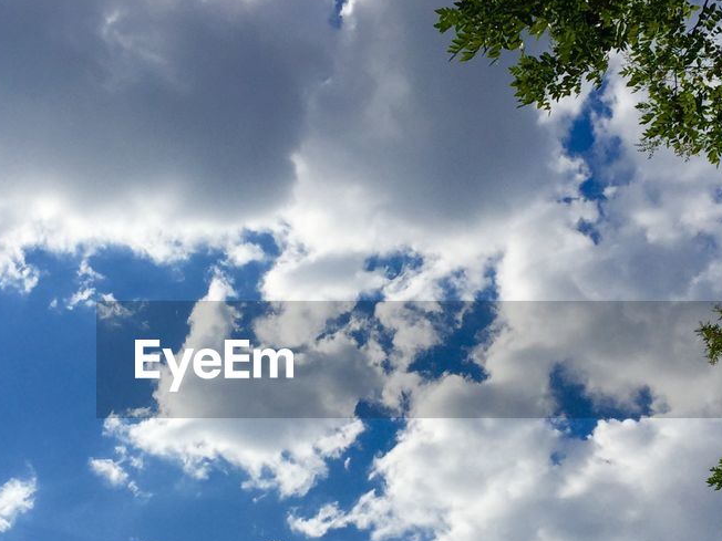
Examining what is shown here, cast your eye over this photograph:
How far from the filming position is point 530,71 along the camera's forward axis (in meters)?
6.81

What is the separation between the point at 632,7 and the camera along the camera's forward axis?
6.80m

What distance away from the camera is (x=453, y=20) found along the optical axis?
623 cm

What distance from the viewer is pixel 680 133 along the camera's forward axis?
23.9ft

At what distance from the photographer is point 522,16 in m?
6.32

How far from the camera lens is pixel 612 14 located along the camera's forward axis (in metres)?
6.72

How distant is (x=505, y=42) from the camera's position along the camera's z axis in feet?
20.9

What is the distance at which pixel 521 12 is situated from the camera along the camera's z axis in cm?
631

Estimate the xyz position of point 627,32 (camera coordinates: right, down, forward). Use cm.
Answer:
(225, -199, 682)

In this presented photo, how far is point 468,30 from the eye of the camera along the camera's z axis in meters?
6.27
